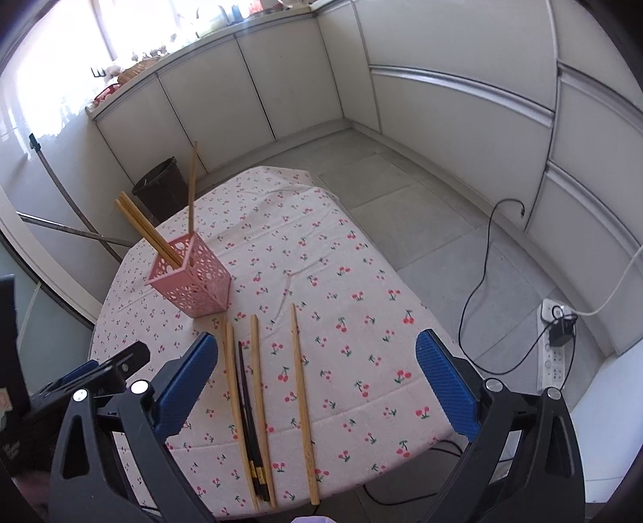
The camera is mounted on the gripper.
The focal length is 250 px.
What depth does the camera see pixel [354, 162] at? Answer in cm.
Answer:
100.0 centimetres.
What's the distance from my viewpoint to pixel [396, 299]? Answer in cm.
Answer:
27.3 centimetres.
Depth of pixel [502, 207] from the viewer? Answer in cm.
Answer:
50.6 centimetres.
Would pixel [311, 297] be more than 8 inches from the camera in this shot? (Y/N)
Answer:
Y.
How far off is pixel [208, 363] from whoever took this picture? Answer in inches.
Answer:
3.9 inches.
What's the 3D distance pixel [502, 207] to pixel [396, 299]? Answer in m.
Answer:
0.501 metres.
